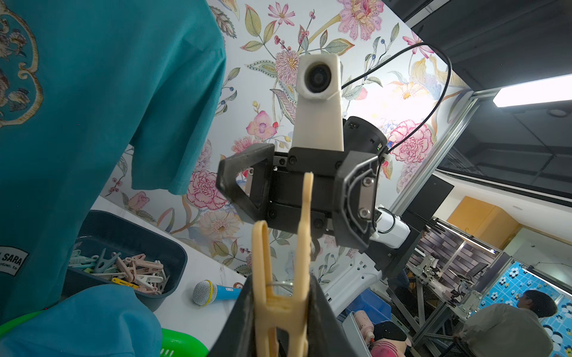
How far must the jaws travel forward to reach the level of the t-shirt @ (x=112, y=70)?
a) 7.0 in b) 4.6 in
a)
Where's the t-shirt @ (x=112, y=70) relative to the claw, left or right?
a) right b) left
b)
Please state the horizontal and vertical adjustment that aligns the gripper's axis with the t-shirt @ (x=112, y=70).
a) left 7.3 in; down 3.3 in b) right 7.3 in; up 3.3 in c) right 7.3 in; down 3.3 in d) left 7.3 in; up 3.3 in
d)
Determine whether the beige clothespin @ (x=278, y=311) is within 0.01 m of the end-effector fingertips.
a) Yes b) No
b)
